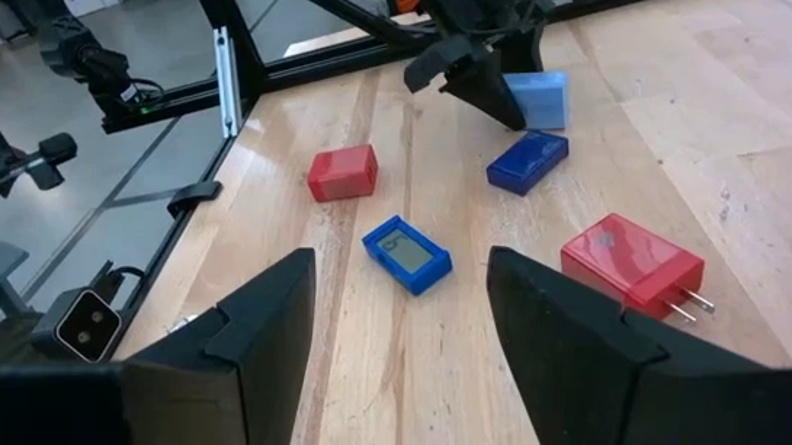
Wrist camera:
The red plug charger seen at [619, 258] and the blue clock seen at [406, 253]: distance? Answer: 133 mm
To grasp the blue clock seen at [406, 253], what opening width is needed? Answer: 36 mm
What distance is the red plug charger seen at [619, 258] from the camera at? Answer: 258 mm
